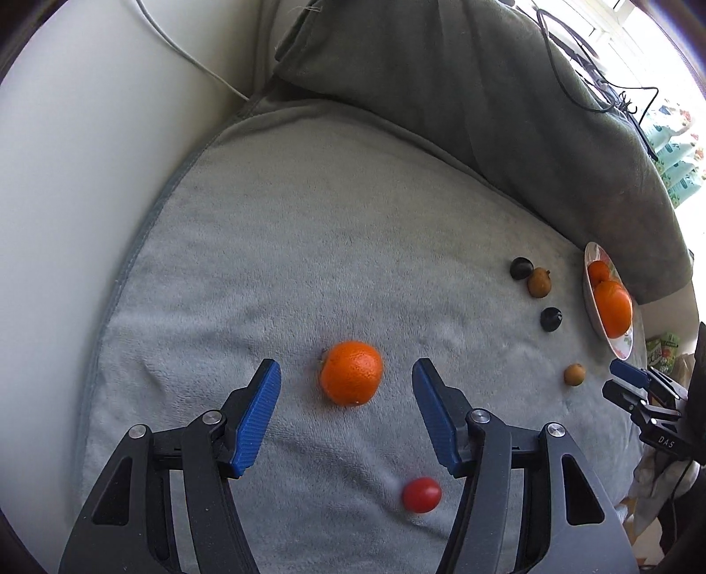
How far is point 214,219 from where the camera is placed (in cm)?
17.4

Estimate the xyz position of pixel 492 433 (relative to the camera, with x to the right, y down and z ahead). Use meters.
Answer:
(0.043, 0.042, 0.065)

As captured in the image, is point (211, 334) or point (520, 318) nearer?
point (211, 334)

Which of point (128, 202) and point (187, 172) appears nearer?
point (128, 202)

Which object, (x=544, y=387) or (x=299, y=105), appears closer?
(x=544, y=387)

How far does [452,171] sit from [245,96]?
0.233 metres

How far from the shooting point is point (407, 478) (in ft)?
0.462

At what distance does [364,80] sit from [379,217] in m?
0.145

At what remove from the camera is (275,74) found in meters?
0.196

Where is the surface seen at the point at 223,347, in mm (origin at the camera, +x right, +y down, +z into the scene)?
(-73, 33, 146)

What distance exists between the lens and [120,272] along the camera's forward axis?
0.478ft

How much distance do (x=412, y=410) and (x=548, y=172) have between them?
0.952ft

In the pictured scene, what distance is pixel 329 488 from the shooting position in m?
0.129

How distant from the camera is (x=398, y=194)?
226mm

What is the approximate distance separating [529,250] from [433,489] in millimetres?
260

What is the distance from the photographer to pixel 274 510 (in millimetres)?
114

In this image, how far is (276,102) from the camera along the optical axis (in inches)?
8.65
